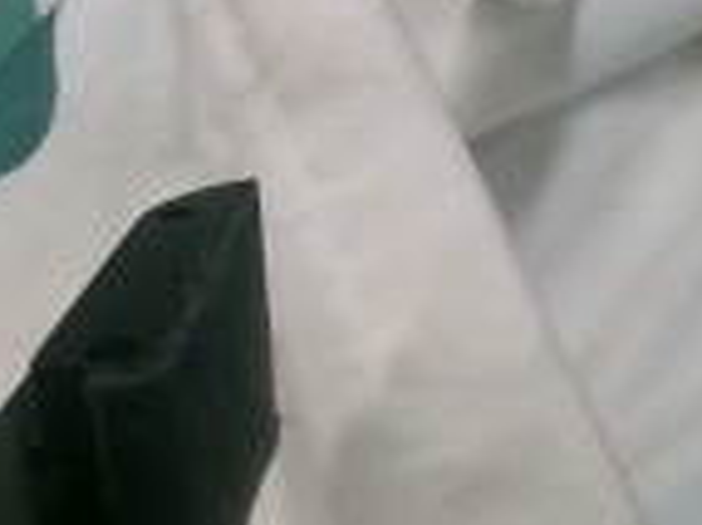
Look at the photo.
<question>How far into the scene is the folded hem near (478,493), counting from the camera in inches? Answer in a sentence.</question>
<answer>The distance from the camera to the folded hem near (478,493) is 4.1 inches.</answer>
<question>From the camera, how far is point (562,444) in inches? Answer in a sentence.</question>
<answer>From where the picture was taken, point (562,444) is about 4.1 inches away.</answer>
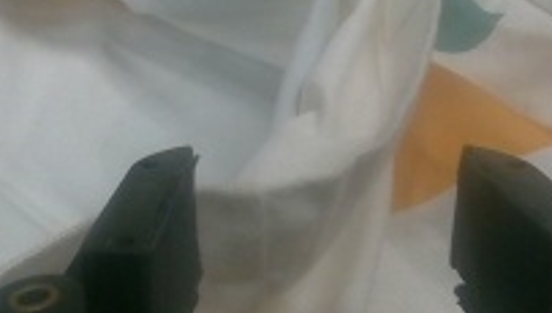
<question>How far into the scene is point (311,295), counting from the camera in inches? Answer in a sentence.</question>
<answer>The distance from the camera to point (311,295) is 4.9 inches.</answer>
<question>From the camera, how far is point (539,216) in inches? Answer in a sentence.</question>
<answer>From where the picture was taken, point (539,216) is about 3.1 inches away.</answer>
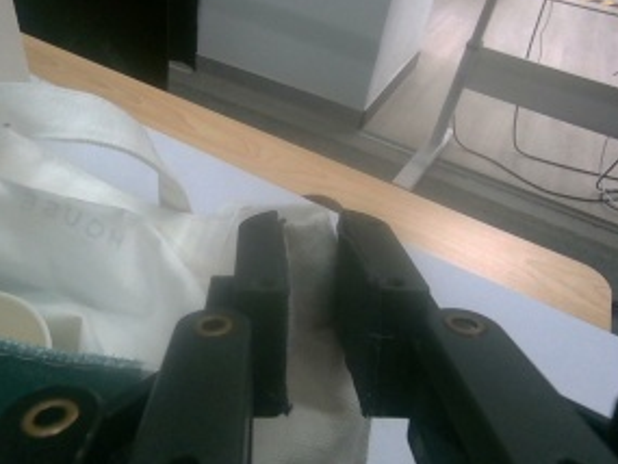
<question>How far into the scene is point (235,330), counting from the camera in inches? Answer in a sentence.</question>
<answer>The distance from the camera to point (235,330) is 2.6 inches.</answer>
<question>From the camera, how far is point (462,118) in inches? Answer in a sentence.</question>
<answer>From where the picture was taken, point (462,118) is about 77.6 inches away.</answer>
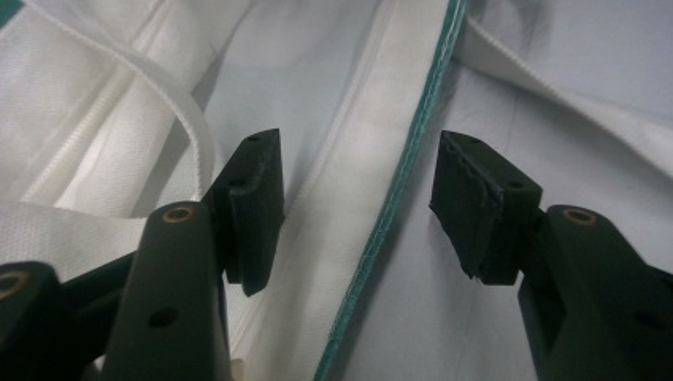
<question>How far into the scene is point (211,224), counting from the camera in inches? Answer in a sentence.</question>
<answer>The distance from the camera to point (211,224) is 2.9 inches.</answer>
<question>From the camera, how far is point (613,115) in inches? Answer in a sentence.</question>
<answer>From where the picture was taken, point (613,115) is about 4.8 inches away.</answer>
